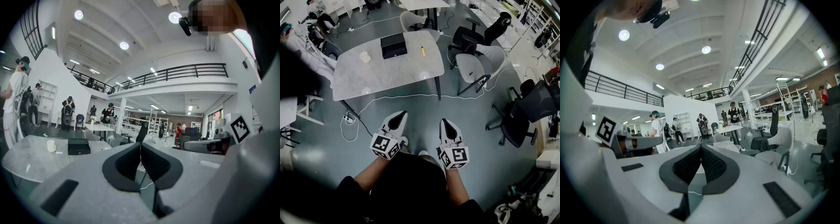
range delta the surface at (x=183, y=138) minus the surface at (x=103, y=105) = -4.84 m.
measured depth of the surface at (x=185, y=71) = 2.28 m.
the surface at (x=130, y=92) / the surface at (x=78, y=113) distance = 3.16 m.
